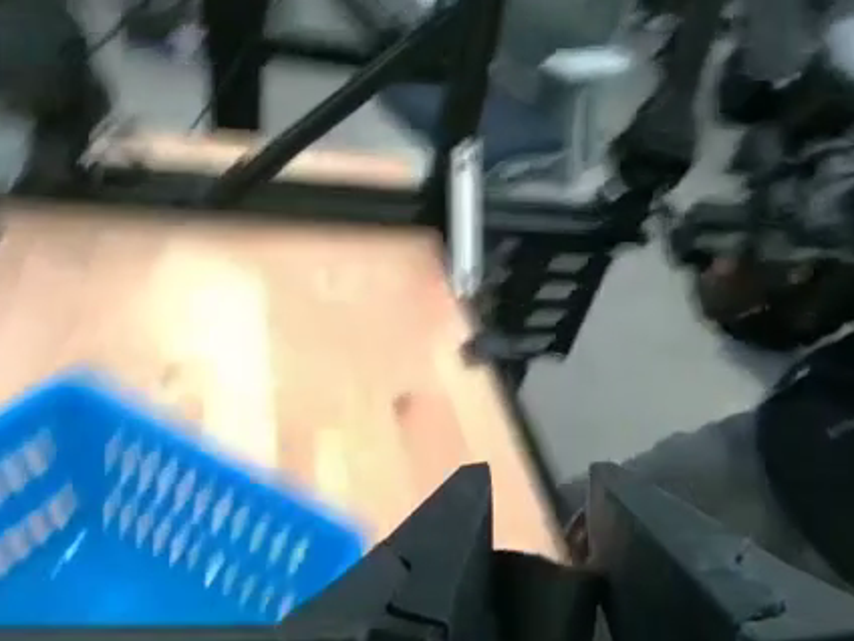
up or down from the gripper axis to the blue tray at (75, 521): Down.
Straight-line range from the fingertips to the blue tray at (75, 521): 18.6 centimetres.
